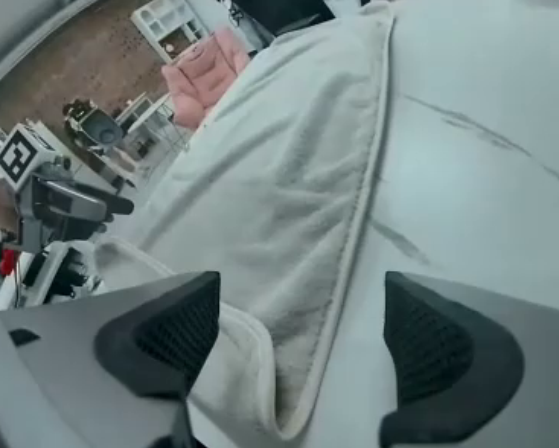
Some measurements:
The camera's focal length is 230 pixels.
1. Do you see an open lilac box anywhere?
no
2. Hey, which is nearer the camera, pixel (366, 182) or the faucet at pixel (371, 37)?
I can't see the faucet here.
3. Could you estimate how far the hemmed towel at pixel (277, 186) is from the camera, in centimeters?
I'd say 21.0 cm.
